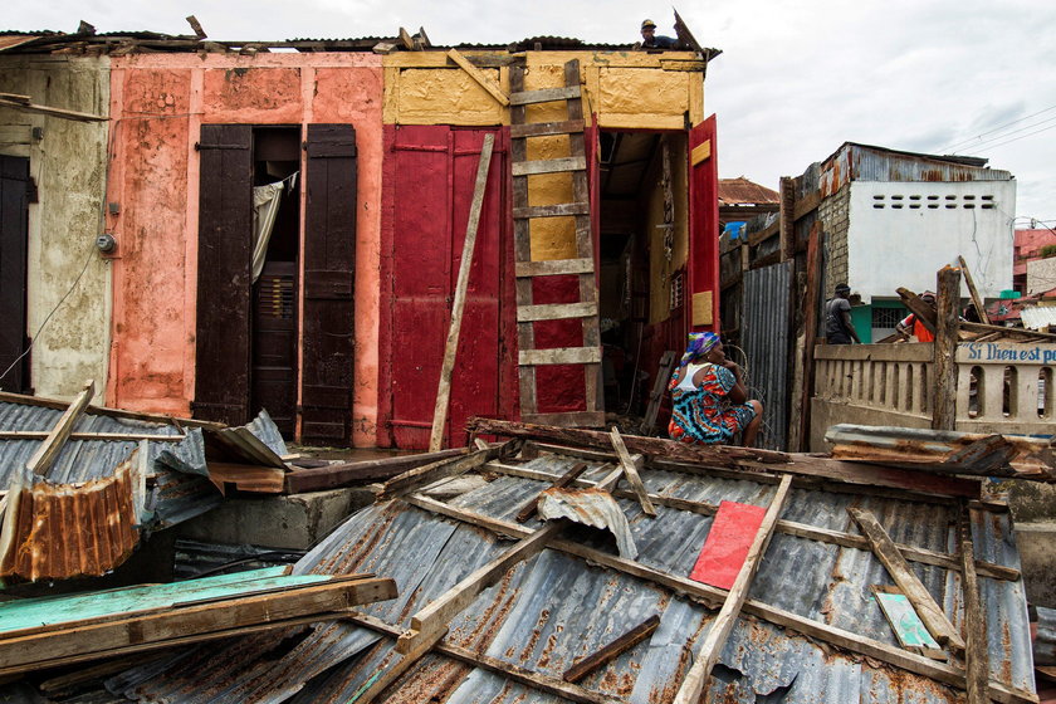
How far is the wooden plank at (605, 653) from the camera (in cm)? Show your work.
Opposite edges: (563, 680), (660, 619)
Actual span ≈ 46.1 cm
Span in pixels = √((660 − 563)² + (680 − 619)²) = 115 px
Focal length ≈ 620 px
Depth = focal length × actual span ÷ span in pixels = 620 × 46.1 ÷ 115 = 248.5 cm
